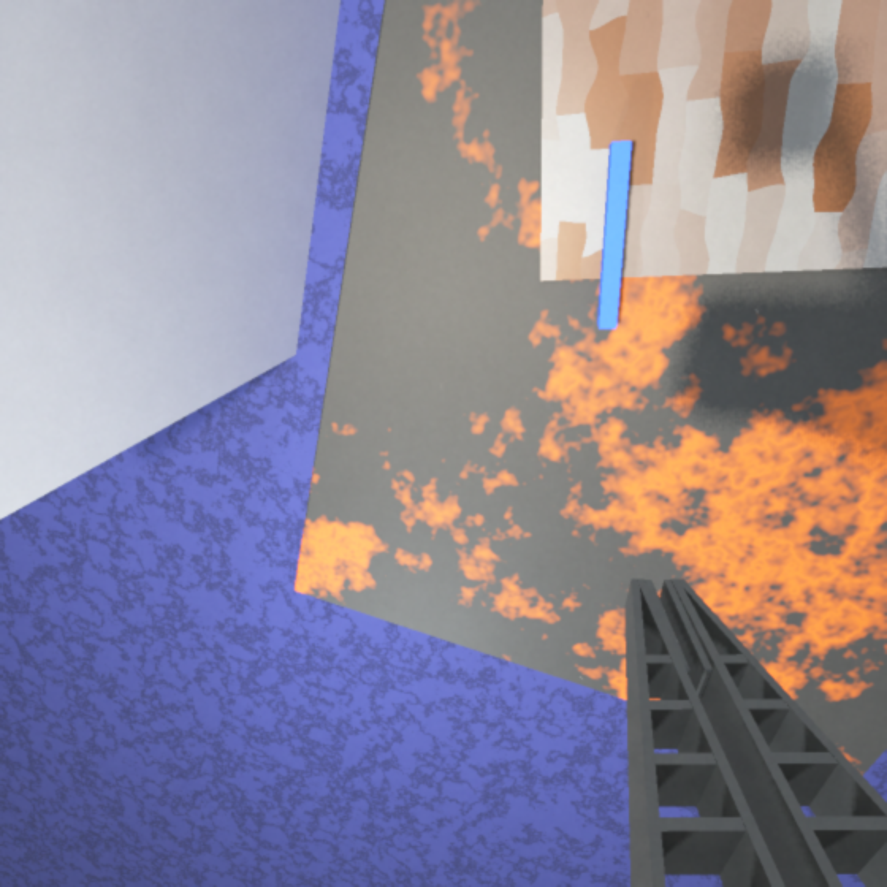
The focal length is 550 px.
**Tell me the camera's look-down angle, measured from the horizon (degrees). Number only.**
65

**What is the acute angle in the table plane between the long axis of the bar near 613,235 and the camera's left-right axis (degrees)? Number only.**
88

